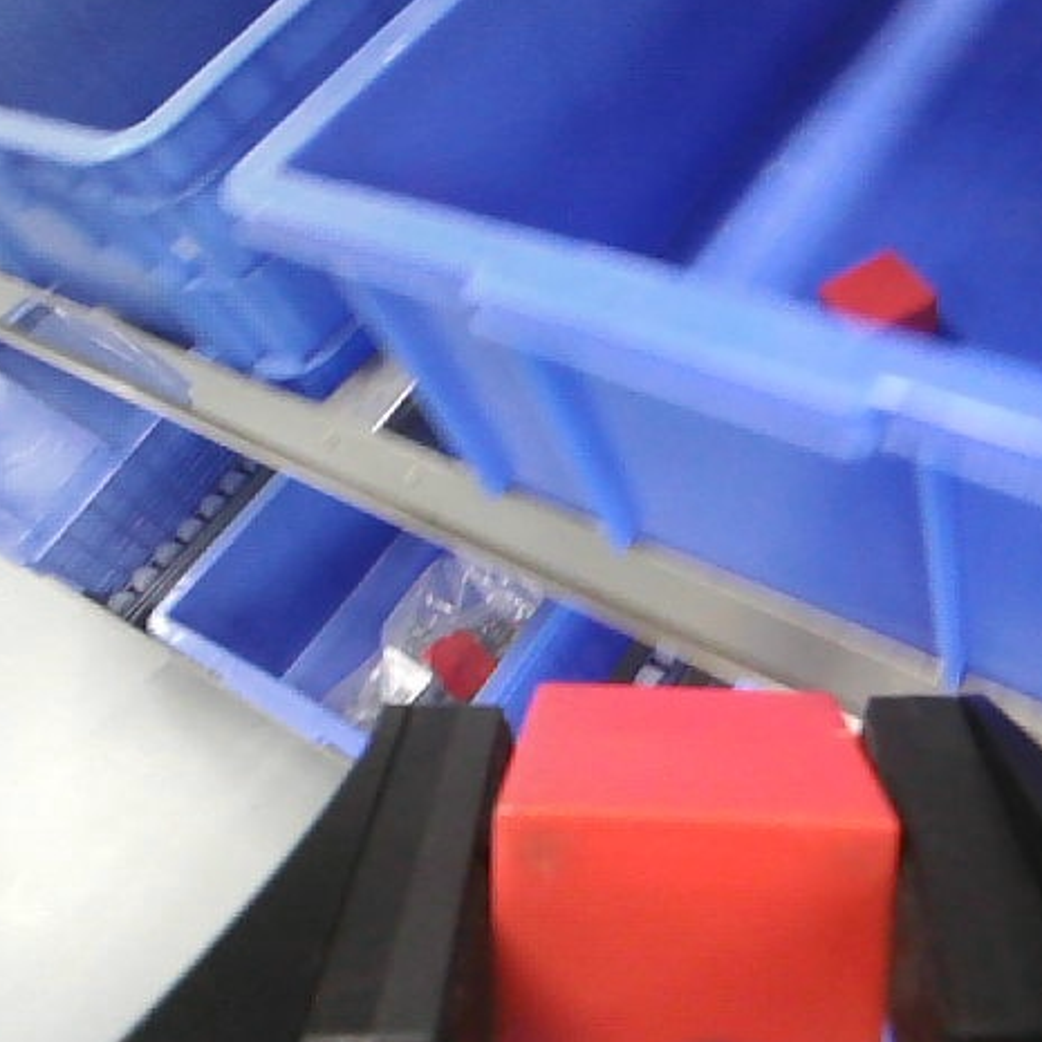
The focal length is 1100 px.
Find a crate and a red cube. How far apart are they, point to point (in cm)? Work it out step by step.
Crate: pixel (583, 191), depth ≈ 52.4 cm
Red cube: pixel (698, 841), depth ≈ 9.4 cm
Difference in the image plane ≈ 17.3 cm
Depth difference = 52.4 − 9.4 = 43.0 cm
Distance = √(difference in the image plane² + depth difference²) = √(17.3² + 43.0²) = 46.3 cm
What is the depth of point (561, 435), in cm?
39.8
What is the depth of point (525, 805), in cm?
9.2
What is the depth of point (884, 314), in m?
0.421
